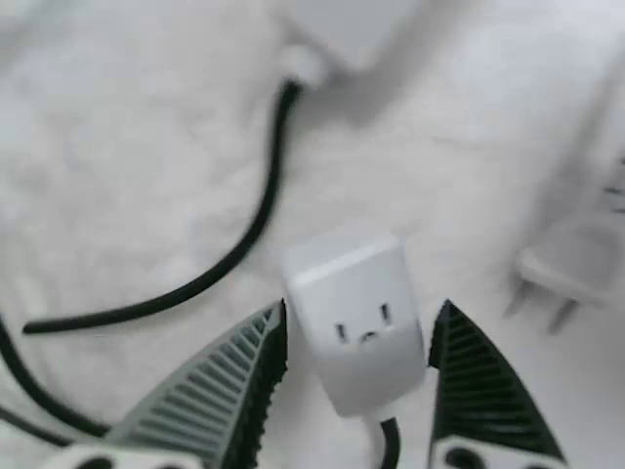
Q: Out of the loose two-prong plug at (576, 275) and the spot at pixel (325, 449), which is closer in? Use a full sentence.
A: Comparing how far the loose two-prong plug at (576, 275) and the spot at pixel (325, 449) are from the camera, the nearer is the loose two-prong plug at (576, 275).
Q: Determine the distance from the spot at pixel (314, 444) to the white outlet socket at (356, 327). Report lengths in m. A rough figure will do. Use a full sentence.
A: The spot at pixel (314, 444) and the white outlet socket at (356, 327) sit about 0.07 m from each other.
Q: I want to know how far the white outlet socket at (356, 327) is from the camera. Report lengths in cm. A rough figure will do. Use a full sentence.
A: From the lens, the white outlet socket at (356, 327) is about 11 cm away.
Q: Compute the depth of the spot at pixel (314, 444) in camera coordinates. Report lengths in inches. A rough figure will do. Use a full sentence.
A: The z-distance from the camera to the spot at pixel (314, 444) is 6 in.
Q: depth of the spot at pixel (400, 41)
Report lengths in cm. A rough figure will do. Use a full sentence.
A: From the viewpoint of this photo, the spot at pixel (400, 41) is 11 cm away.
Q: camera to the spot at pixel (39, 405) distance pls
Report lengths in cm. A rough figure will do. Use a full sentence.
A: The spot at pixel (39, 405) lies at roughly 15 cm from the camera.
